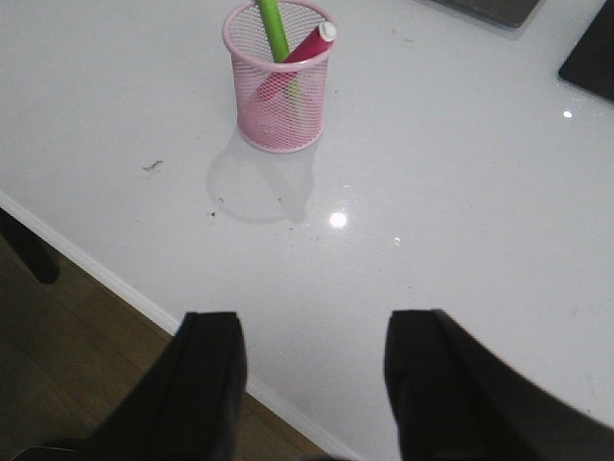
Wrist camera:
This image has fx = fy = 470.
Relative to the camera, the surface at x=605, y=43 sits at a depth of 54.6 centimetres.
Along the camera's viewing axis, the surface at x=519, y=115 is 47.3 centimetres out.
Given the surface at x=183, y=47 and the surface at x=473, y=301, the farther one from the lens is the surface at x=183, y=47.
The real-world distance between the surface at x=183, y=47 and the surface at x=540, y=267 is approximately 40.5 centimetres.
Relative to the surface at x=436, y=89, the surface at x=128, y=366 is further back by 63.5 centimetres.
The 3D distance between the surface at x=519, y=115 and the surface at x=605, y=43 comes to 18.1 centimetres.
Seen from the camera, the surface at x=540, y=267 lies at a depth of 37.7 centimetres.
